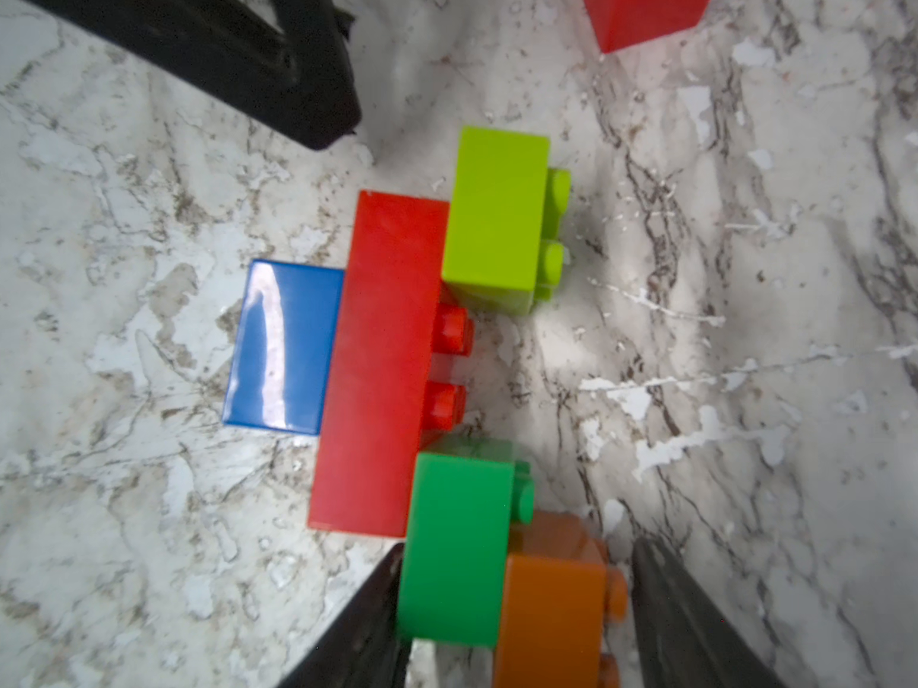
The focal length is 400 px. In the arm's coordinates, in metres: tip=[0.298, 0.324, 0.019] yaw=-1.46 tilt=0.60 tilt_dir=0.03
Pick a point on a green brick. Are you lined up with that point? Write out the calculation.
Green brick: pixel (472, 493)
Going straight down, the gripper lands at: (519, 568)
Error right in the image ≈ -0.010 m
Error up in the image ≈ 0.021 m
Image right, in the arm's axes = (cos(yaw), sin(yaw)) = (cos(-1.46), sin(-1.46)) = (0.111, -0.994)
Image up, in the arm's axes = (-sin(yaw), cos(yaw)) = (0.994, 0.111)
Move = error right × image right + error up × image up = -0.010 × (0.111, -0.994) + 0.021 × (0.994, 0.111) = (0.020, 0.012) m
New position = tip + move = (0.298, 0.324) + (0.020, 0.012) = (0.318, 0.336) m
Distance to move = √(0.020² + 0.012²) = 0.023 m
Lined up (within 0.02 m)? 0.023 ≥ 0.02, so no
